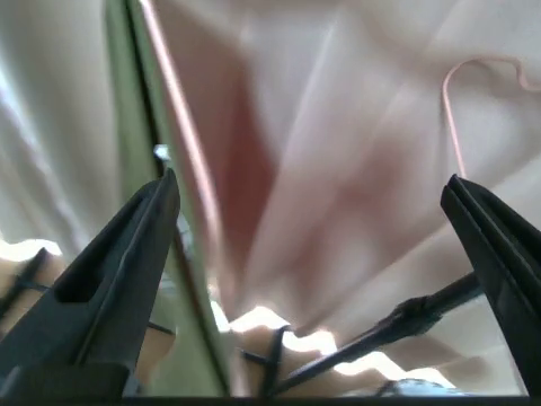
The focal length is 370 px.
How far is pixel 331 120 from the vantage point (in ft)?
1.33

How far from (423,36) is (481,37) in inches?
1.82

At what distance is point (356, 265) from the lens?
0.66 m

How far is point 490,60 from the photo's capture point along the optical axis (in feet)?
1.00

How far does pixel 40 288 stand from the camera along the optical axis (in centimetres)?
99.7

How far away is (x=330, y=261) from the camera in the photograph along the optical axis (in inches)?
26.26

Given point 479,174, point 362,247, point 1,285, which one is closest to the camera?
point 479,174

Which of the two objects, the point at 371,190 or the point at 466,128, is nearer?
the point at 466,128

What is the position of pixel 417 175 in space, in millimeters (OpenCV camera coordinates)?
(179, -34, 439)

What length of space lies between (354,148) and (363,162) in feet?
0.09

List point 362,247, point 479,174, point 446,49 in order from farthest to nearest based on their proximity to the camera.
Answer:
point 362,247, point 479,174, point 446,49

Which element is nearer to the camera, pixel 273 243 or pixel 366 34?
pixel 366 34

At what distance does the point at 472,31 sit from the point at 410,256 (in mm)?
391

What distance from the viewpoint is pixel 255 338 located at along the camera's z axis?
1.03 metres

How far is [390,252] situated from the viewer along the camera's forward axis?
1.959 feet

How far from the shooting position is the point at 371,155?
431 millimetres

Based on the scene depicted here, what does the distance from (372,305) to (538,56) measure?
59.4cm

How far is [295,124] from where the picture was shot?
16.63 inches

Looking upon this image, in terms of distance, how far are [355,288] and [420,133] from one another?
427 millimetres

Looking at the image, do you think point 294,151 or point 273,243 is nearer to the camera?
point 294,151

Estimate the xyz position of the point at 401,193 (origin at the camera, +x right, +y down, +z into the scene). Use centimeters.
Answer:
(17.1, -1.3, 47.1)

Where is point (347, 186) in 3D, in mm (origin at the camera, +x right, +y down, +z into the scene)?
(103, -22, 486)

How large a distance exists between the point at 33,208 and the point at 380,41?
0.76 meters
